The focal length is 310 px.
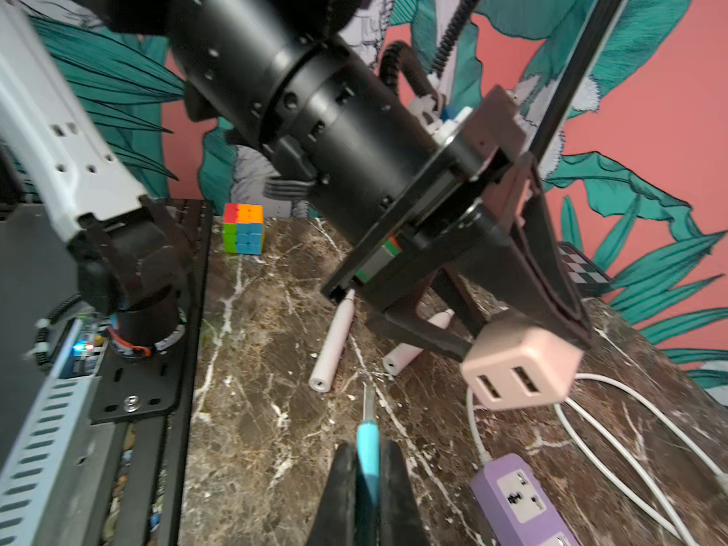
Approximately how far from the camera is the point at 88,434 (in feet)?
0.888

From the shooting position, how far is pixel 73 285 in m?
0.387

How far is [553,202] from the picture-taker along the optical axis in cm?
71.9

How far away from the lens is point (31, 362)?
12.13 inches

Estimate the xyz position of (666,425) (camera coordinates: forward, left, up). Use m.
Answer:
(0.399, -0.399, -0.188)

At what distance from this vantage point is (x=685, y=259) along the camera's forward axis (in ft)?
1.671

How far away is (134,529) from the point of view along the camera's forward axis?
23.2cm

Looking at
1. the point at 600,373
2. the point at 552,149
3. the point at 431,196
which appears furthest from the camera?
the point at 552,149

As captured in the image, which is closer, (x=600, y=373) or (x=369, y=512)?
(x=369, y=512)

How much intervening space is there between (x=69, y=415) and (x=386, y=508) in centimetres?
35.9

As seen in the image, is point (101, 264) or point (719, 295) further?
point (719, 295)

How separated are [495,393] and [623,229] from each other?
0.642 m

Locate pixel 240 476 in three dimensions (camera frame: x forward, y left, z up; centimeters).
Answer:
(27.0, 11.1, -17.1)

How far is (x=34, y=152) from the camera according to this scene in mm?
228

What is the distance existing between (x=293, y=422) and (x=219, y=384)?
0.297 feet

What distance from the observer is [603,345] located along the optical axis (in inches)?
19.55

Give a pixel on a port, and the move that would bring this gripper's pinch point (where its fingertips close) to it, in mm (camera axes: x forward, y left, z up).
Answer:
[488,385], offset (43, -56, 5)

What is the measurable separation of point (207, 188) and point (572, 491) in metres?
0.685
